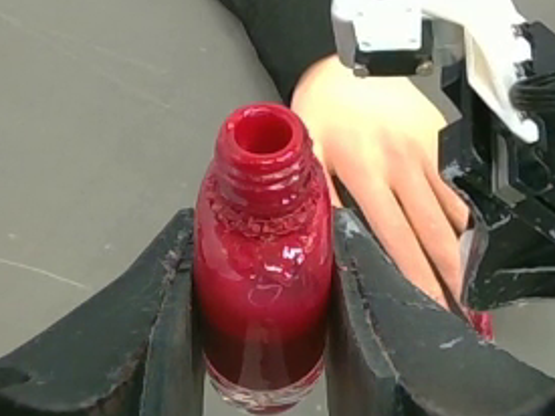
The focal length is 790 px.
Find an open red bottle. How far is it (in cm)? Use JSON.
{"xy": [263, 196], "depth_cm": 9.7}
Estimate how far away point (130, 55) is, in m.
0.503
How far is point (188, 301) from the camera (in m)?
0.106
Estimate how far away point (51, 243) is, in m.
0.425
